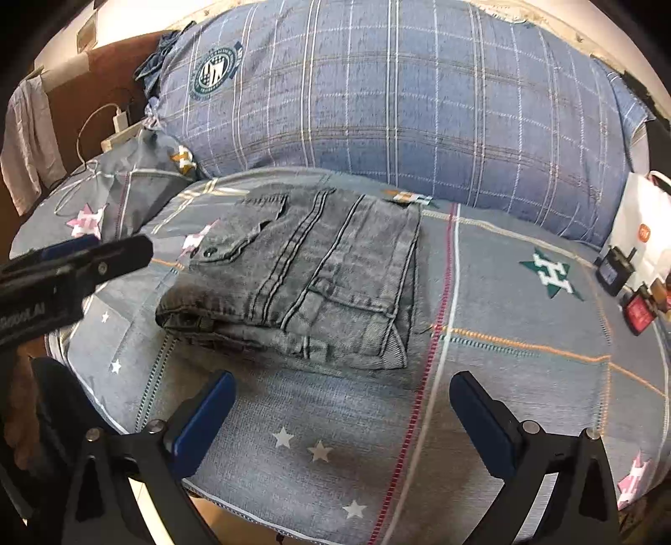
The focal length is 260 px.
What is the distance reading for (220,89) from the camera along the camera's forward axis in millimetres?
414

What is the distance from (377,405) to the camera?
19.4cm

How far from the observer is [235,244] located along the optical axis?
234 mm

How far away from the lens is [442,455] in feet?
0.536

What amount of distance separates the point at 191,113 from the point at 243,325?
62.5 centimetres

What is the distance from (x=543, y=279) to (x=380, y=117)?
410mm

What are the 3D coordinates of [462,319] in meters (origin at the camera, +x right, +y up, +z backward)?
(0.131, -0.028, -0.249)

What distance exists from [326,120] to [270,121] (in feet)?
0.421

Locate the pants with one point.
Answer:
[306, 277]

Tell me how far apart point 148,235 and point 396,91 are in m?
0.539

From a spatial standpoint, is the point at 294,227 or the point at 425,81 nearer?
the point at 294,227

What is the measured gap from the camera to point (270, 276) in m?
0.209

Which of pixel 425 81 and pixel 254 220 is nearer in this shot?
pixel 254 220

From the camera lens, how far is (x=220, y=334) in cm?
19.6

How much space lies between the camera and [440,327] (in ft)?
0.795

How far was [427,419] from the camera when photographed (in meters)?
0.184

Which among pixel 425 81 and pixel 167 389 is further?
pixel 425 81

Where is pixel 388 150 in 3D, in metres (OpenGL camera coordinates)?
(0.098, 0.285, -0.454)
